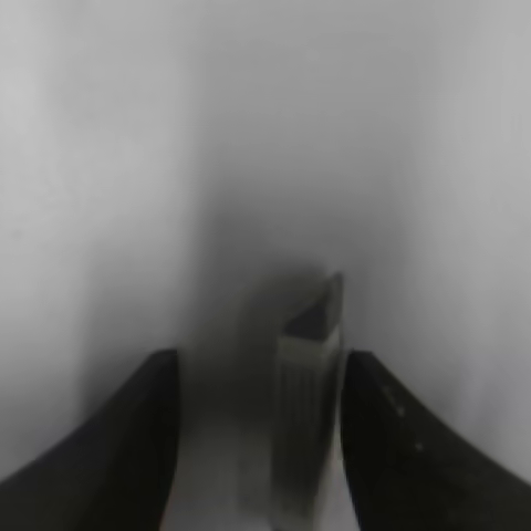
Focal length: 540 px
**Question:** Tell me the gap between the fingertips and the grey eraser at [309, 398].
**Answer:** 1.8cm

